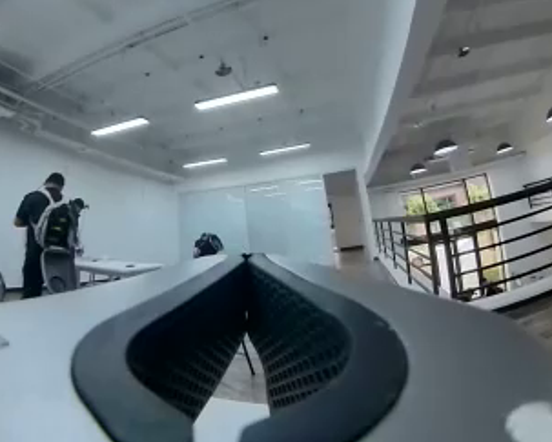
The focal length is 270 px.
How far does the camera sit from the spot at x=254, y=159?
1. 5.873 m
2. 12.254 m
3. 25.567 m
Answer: 1
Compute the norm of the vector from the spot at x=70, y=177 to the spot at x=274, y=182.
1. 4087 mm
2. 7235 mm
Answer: 1
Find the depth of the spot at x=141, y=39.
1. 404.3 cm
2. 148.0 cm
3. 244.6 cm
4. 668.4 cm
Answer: 3
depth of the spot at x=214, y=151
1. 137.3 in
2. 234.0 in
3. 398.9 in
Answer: 2
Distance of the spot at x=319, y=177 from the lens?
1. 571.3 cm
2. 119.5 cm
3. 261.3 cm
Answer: 1
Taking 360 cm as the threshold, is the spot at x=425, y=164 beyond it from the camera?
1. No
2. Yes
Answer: 2
